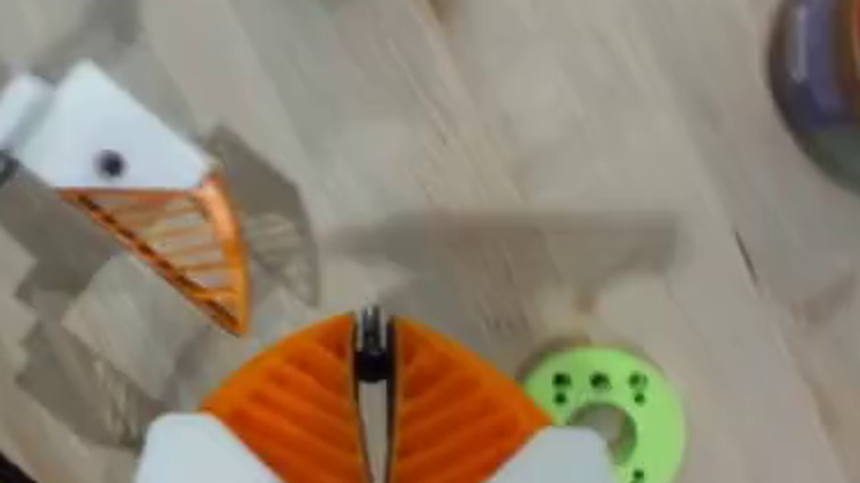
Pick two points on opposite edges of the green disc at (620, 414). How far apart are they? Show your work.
Physical size ≈ 8.8 cm
Edge pixels: (564, 350), (675, 476)
Apparent size = sqrt((675 - 564)^2 + (476 - 350)^2) = 168 px
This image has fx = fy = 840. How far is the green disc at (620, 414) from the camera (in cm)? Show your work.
Depth = focal length * physical size / apparent size = 840 * 8.8 / 168 = 44.0 cm
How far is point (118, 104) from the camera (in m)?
0.27
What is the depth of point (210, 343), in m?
0.46
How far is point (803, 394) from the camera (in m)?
0.45
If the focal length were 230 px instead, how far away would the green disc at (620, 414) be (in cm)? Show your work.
Depth = focal length * physical size / apparent size = 230 * 8.8 / 168 = 12.0 cm
